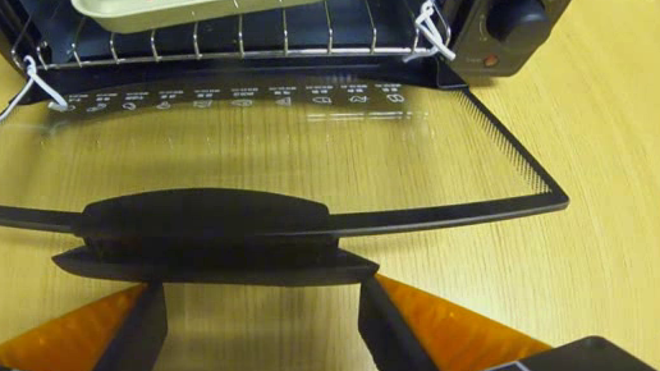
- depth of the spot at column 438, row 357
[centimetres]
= 10.1
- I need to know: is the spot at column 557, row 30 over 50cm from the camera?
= Nope.
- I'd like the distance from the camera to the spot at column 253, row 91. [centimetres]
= 24.3
